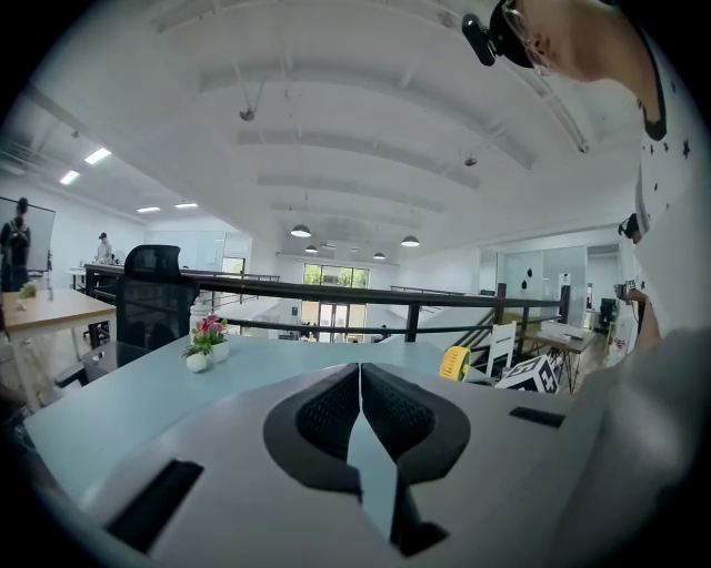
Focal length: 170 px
* **pixel (473, 208) distance from viewpoint (meters):** 3.84
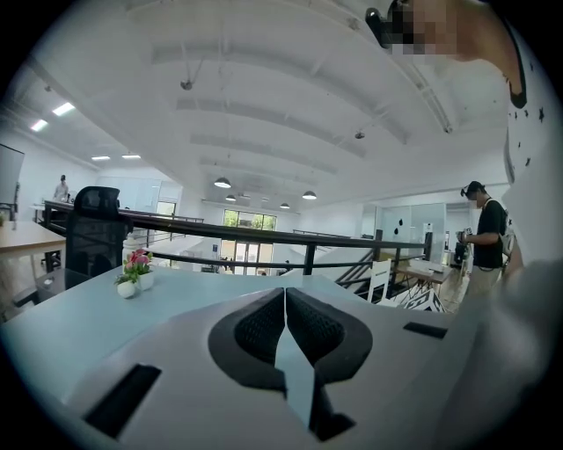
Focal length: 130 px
* **pixel (377, 199) distance from viewpoint (meters):** 3.59
